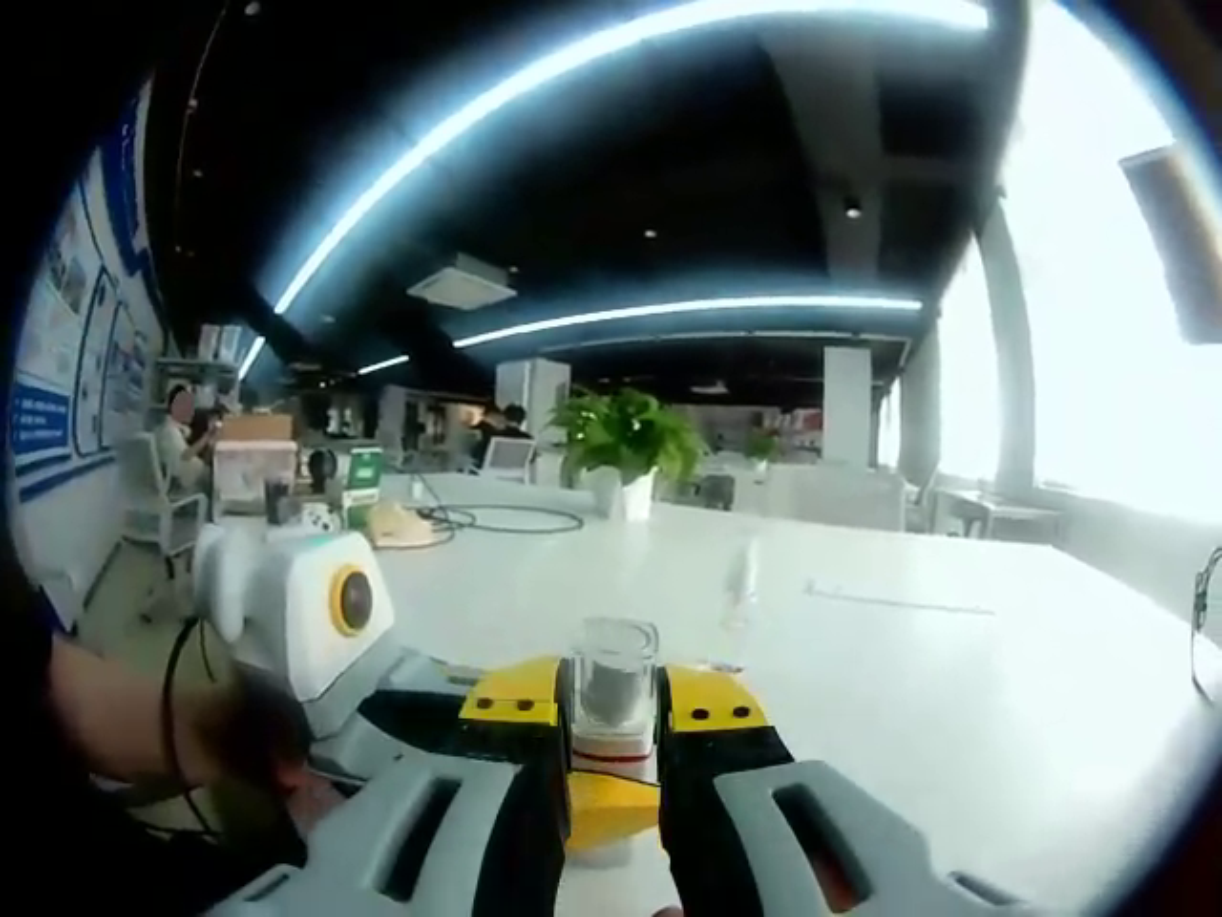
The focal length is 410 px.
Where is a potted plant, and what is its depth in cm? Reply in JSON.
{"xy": [625, 438], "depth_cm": 88.7}
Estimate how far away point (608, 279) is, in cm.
358.1
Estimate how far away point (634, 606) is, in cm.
45.0
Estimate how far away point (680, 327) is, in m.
4.586
